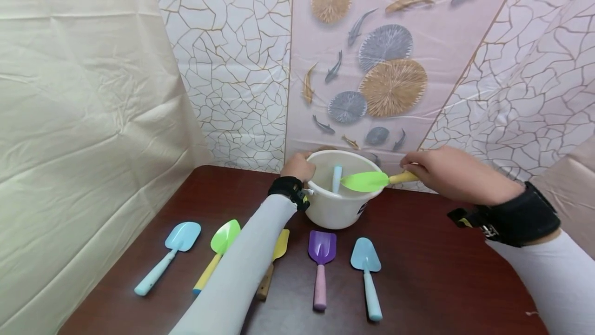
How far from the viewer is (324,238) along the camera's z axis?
0.600 m

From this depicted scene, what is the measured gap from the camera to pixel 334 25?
0.465m

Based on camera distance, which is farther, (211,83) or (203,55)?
(211,83)

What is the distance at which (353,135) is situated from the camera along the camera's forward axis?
0.645 meters

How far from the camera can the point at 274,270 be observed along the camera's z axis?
0.528 m

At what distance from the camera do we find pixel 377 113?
1.919 ft

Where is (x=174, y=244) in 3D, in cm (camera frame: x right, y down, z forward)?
(-29.2, 21.2, 55.6)

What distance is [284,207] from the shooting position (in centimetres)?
44.1

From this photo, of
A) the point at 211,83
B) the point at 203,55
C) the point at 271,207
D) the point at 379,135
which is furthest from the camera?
the point at 379,135

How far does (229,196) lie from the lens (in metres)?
0.724

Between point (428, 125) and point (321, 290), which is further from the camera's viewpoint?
point (428, 125)

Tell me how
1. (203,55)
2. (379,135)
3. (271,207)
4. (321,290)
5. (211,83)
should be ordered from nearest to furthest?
(271,207) → (321,290) → (203,55) → (211,83) → (379,135)

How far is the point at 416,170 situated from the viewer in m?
0.357

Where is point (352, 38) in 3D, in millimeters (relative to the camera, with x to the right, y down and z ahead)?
(128, -302, 477)

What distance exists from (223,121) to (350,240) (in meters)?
0.520

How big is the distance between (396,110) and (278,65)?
32.4 cm

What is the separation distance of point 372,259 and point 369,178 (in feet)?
0.787

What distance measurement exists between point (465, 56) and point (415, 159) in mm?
316

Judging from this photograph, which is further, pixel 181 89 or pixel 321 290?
pixel 181 89

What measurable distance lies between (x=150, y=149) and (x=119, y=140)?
0.100 metres

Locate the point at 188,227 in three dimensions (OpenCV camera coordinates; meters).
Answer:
(-0.271, 0.174, 0.582)

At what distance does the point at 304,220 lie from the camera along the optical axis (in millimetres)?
632

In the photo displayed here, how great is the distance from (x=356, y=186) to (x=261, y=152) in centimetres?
39.7
